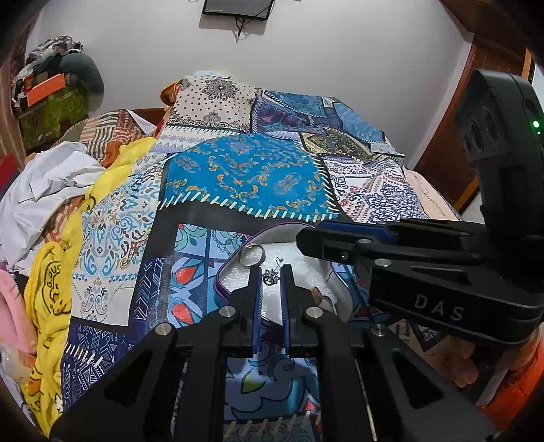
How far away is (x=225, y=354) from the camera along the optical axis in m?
0.063

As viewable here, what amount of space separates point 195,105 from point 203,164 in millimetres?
343

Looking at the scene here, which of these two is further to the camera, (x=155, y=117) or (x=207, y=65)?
(x=207, y=65)

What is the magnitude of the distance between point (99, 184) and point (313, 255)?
35.1 cm

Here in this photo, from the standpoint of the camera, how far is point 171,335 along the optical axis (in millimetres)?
61

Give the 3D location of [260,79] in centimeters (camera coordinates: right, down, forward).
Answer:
(-8.2, -95.0, 118.4)

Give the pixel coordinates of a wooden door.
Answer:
(456, 163)

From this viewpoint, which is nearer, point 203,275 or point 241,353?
point 241,353

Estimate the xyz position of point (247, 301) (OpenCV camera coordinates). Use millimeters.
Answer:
(-11, 37, 88)

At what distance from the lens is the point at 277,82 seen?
121.6cm

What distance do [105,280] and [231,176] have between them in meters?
0.190

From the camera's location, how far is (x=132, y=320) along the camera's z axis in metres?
0.120

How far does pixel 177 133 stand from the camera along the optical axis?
0.432m

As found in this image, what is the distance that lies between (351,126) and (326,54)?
90.4 cm

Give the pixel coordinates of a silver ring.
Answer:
(242, 257)

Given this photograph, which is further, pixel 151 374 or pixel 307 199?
pixel 307 199

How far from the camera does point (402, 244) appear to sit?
12.3 cm

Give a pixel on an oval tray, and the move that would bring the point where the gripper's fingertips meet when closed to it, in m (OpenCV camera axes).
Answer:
(220,284), offset (-0.033, 0.007, -0.002)

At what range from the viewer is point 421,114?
148.4 cm

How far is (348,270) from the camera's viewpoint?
0.192 meters

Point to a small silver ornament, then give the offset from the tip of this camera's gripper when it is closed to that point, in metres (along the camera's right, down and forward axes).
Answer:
[270, 279], offset (-0.001, 0.010, 0.021)
